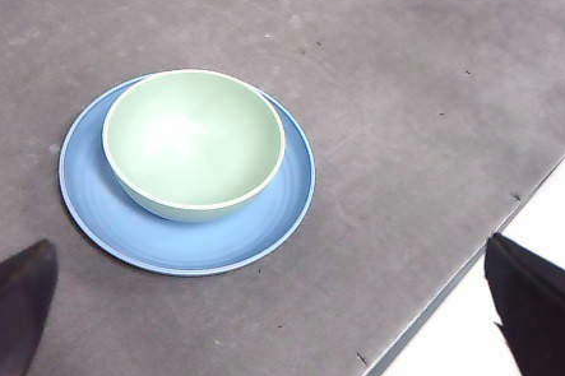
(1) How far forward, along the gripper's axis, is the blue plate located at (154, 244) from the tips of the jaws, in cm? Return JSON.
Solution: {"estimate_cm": 26.7}
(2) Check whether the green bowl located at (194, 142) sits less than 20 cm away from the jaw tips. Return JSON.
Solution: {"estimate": false}
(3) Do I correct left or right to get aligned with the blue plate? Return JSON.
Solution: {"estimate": "left"}
